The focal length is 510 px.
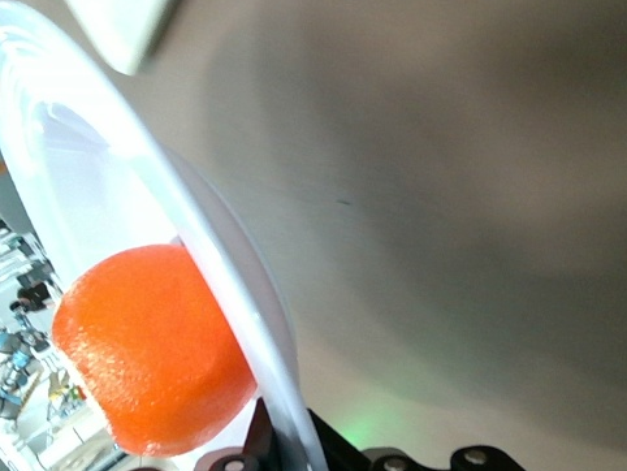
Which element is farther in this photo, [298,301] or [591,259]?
[298,301]

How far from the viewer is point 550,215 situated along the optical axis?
15.9cm

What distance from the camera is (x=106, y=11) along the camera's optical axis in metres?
0.33

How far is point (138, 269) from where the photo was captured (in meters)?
0.15

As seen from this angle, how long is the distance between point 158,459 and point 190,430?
0.298ft

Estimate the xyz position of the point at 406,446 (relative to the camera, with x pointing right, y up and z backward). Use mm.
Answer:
(64, -145, -341)

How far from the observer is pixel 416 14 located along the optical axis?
15.9cm

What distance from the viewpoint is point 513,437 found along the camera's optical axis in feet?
0.79

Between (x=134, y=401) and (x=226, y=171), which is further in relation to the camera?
(x=226, y=171)

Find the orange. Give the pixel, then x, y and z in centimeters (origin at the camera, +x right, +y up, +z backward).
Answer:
(147, 349), at (-4.4, -3.0, -13.5)

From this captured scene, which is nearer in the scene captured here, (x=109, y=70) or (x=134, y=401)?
(x=134, y=401)

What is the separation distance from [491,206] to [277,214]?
0.511ft

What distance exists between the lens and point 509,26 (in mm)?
138

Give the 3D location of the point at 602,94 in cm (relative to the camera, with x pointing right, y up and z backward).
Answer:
(7.5, 3.7, -12.8)

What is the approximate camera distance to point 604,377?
0.579 feet

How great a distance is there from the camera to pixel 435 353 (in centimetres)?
25.2

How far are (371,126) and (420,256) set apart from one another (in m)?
0.06

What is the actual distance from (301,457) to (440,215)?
11.1 centimetres
